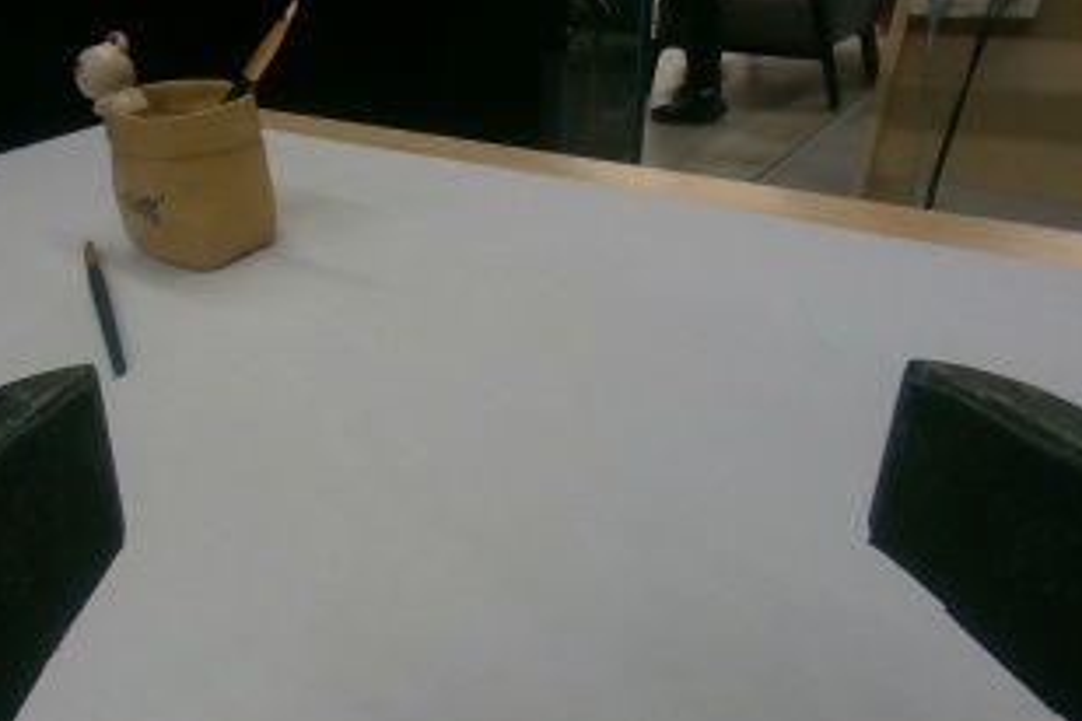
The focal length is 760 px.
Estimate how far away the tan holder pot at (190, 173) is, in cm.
37.5
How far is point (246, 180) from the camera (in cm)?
37.8
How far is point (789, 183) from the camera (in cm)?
238.8
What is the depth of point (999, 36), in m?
1.208
